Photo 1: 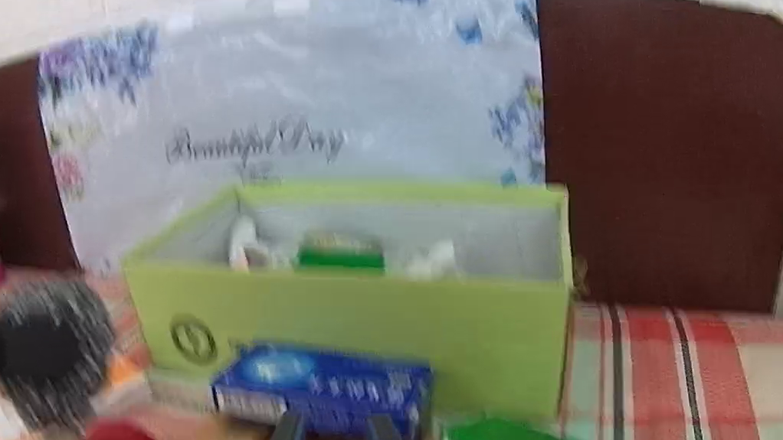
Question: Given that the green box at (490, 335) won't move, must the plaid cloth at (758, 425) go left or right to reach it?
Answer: Left

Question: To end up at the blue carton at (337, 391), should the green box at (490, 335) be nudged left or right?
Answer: Left

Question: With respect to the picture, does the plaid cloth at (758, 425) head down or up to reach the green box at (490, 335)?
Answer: Up

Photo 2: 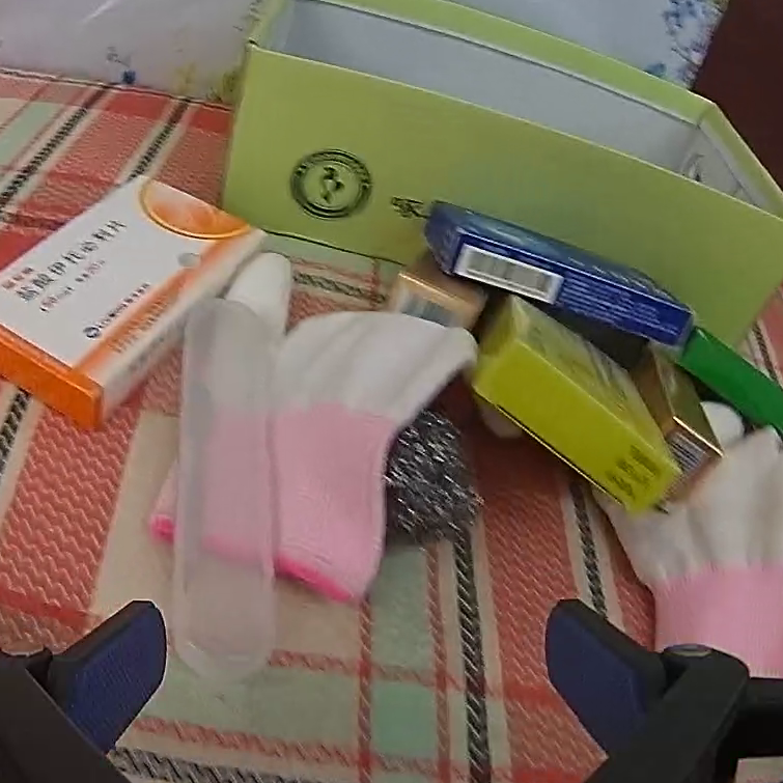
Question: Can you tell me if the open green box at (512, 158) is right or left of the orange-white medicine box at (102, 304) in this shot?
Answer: Right

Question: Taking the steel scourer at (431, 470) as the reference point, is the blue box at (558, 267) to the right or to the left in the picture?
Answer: Right

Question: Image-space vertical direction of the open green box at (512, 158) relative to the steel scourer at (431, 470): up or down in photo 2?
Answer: Up

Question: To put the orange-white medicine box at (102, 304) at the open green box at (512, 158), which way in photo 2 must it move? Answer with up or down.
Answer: Up

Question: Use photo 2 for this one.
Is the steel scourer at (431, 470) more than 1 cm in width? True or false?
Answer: True

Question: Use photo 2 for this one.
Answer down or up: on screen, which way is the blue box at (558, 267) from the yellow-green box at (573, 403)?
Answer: Up

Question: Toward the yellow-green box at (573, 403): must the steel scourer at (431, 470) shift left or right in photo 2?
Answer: Right

